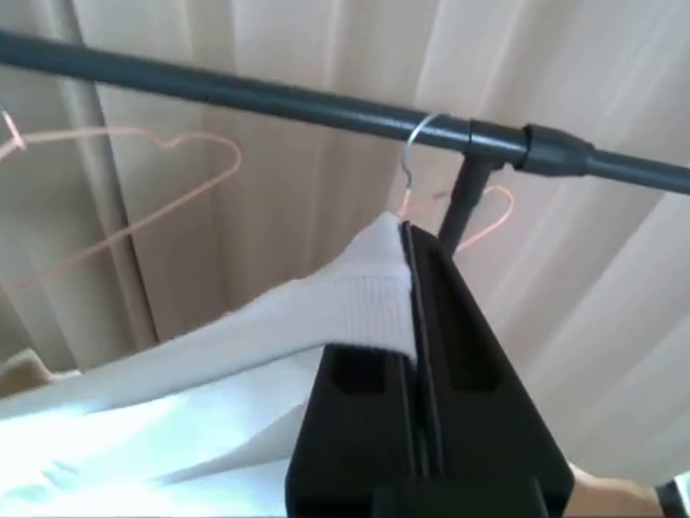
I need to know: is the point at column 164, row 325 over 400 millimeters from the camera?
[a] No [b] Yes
[b] Yes

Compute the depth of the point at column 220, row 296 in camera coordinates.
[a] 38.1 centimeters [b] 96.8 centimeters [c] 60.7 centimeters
[b] 96.8 centimeters

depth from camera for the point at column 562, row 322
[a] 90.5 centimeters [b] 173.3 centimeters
[a] 90.5 centimeters

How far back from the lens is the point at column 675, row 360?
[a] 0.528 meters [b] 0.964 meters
[b] 0.964 meters

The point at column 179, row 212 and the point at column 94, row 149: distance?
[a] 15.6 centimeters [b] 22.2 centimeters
[a] 15.6 centimeters

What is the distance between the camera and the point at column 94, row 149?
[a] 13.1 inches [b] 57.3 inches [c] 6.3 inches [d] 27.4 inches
[d] 27.4 inches

